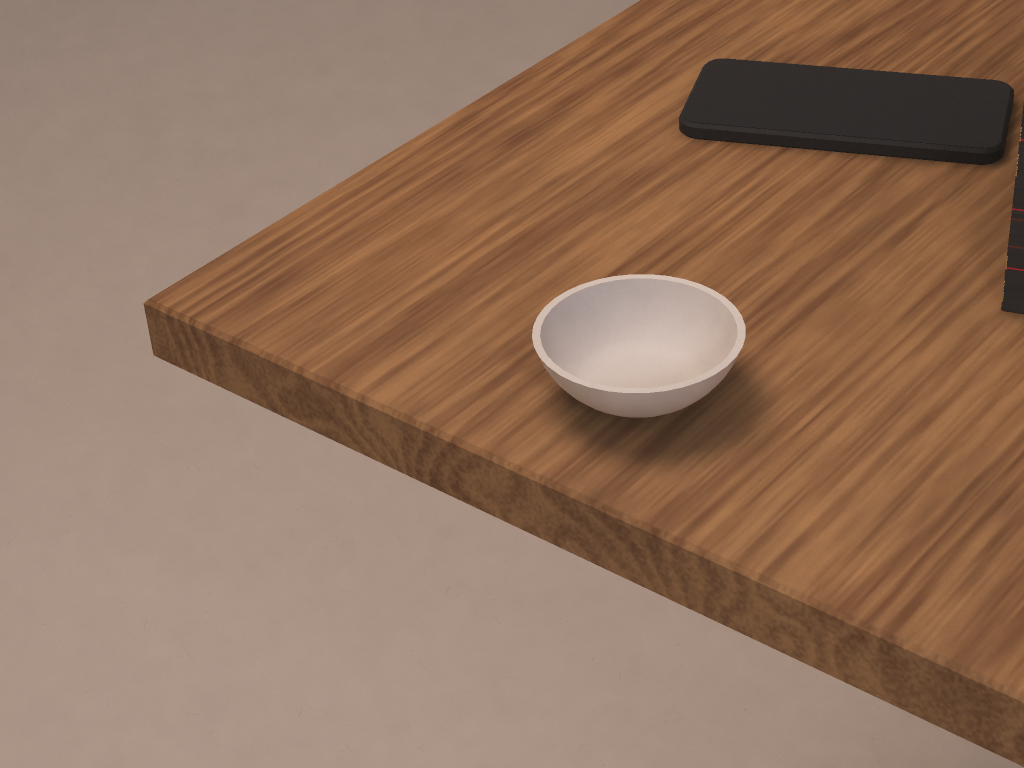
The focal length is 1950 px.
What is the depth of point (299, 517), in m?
1.878
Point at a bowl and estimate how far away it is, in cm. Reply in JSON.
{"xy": [639, 343], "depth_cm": 74.4}
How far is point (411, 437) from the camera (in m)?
0.725
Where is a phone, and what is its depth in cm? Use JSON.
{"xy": [850, 111], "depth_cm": 88.2}
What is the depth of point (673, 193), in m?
0.847
